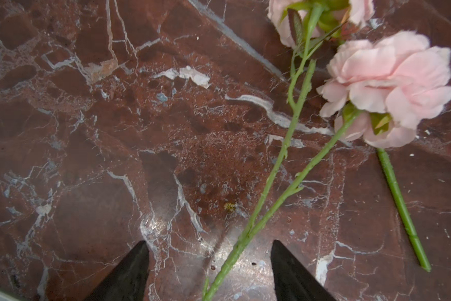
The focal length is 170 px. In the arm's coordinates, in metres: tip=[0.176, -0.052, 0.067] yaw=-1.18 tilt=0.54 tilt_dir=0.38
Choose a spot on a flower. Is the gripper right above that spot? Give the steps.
Flower: at (392, 76)
Spot straight below the gripper: (206, 217)
Offset right in the picture ≈ 0.123 m
Offset up in the picture ≈ 0.100 m
Picture right, in the arm's axes = (cos(yaw), sin(yaw)) = (cos(-1.18), sin(-1.18)) = (0.381, -0.925)
Picture up, in the arm's axes = (-sin(yaw), cos(yaw)) = (0.925, 0.381)
Move = offset right * picture right + offset up * picture up = 0.123 * (0.381, -0.925) + 0.100 * (0.925, 0.381) = (0.139, -0.076) m
New position = tip + move = (0.176, -0.052) + (0.139, -0.076) = (0.315, -0.128) m
Distance to move = sqrt(0.139^2 + (-0.076)^2) = 0.158 m
Lined up (within 0.02 m)? 0.158 >= 0.02, so no
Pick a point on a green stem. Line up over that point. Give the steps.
Green stem: at (387, 166)
Spot straight below the gripper: (206, 217)
Offset right in the picture ≈ 0.165 m
Offset up in the picture ≈ 0.043 m
Picture right, in the arm's axes = (cos(yaw), sin(yaw)) = (cos(-1.18), sin(-1.18)) = (0.381, -0.925)
Picture up, in the arm's axes = (-sin(yaw), cos(yaw)) = (0.925, 0.381)
Move = offset right * picture right + offset up * picture up = 0.165 * (0.381, -0.925) + 0.043 * (0.925, 0.381) = (0.103, -0.136) m
New position = tip + move = (0.176, -0.052) + (0.103, -0.136) = (0.279, -0.188) m
Distance to move = sqrt(0.103^2 + (-0.136)^2) = 0.171 m
Lined up to begin with (within 0.02 m)? 0.171 >= 0.02, so no
